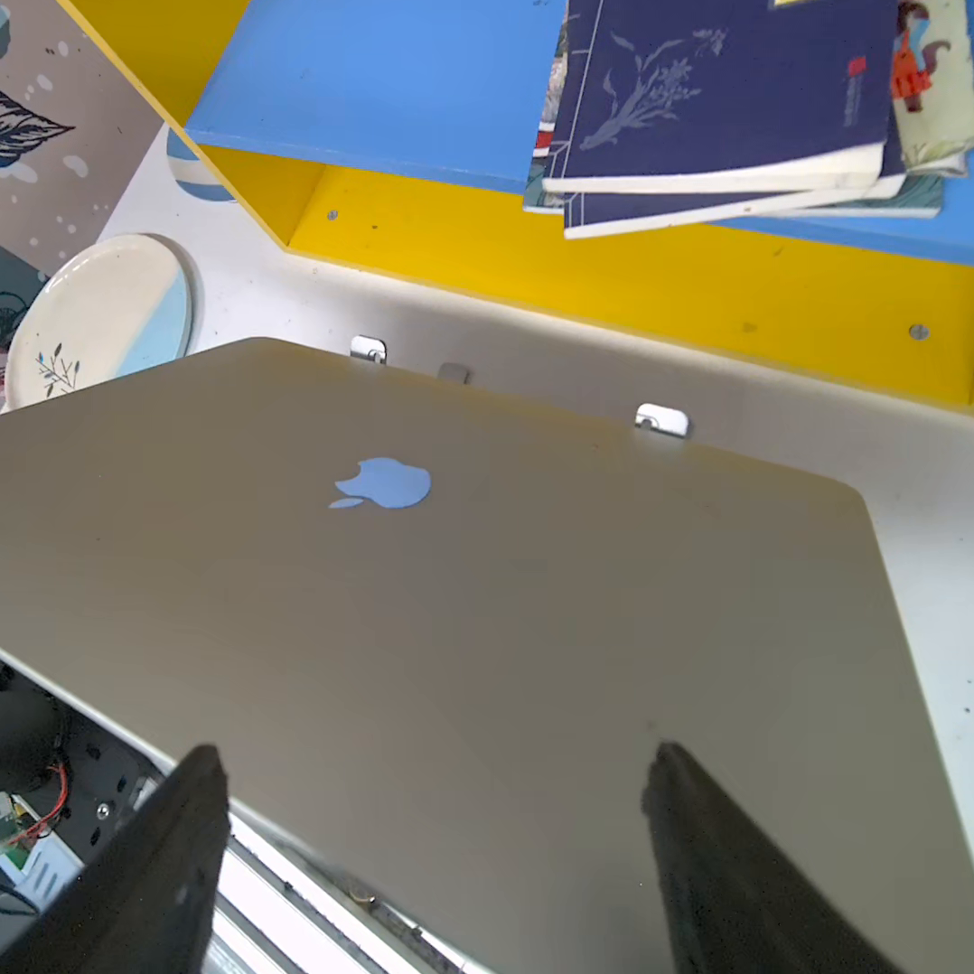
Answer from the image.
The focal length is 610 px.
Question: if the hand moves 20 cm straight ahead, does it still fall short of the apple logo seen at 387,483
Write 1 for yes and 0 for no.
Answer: 0

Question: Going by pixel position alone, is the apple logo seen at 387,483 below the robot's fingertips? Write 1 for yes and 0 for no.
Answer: 0

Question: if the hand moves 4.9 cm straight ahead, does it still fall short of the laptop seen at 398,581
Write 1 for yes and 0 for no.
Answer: 1

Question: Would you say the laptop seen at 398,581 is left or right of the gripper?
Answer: left

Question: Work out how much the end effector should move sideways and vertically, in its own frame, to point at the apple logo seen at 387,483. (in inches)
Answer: 0.7 left and 0.9 down

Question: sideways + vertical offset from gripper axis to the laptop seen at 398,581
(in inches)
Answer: 0.4 left and 0.8 down

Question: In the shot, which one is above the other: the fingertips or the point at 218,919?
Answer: the fingertips

